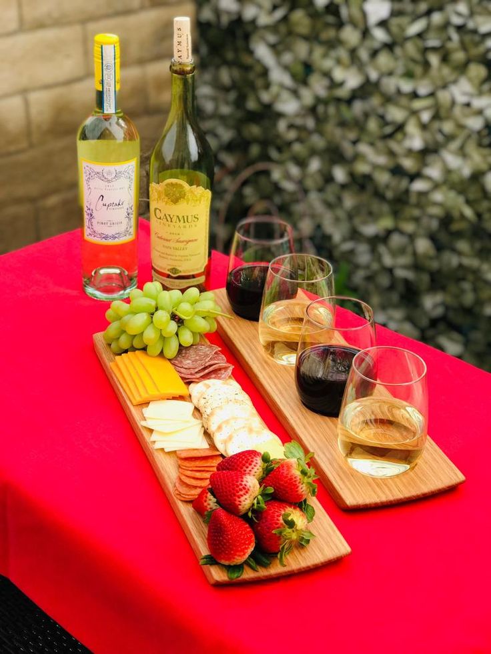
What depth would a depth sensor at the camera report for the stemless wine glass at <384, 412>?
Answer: about 109.8 centimetres
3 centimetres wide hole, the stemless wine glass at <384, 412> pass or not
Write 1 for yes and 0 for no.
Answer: 0
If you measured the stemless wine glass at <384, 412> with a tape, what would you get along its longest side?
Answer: about 11.6 centimetres
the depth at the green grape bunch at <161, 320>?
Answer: about 123.3 centimetres
